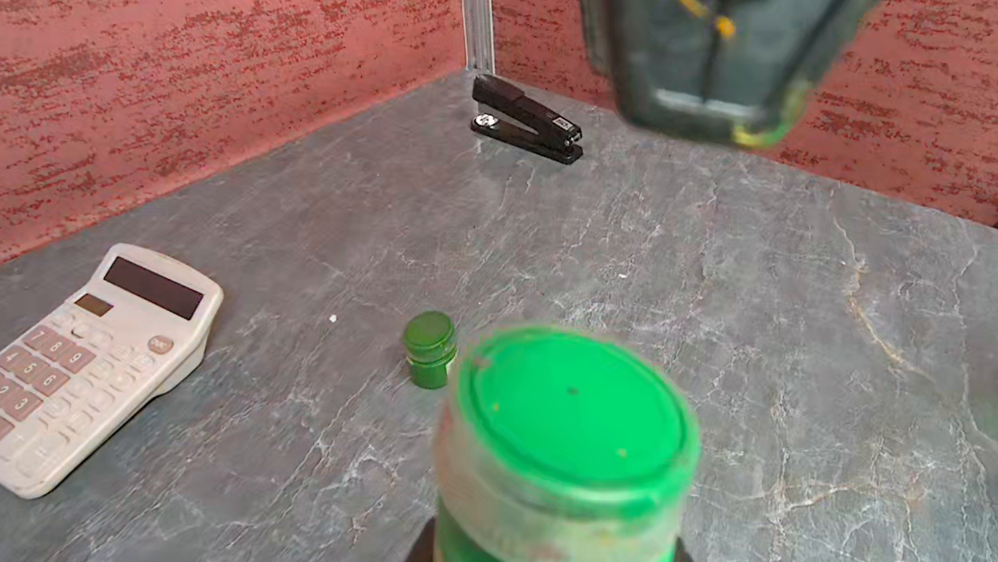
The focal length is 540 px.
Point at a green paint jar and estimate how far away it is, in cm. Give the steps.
Location: (569, 431)
Endpoints: (438, 522), (678, 523)
Size in the image = sqrt((678 - 438)^2 + (523 - 522)^2) = 240 px
Physical size ≈ 2.8 cm
Distance from the camera = focal length * physical size / size in the image = 540 * 2.8 / 240 = 6.3 cm
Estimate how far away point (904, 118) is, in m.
0.585
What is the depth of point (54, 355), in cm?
35.6
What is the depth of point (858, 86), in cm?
59.8
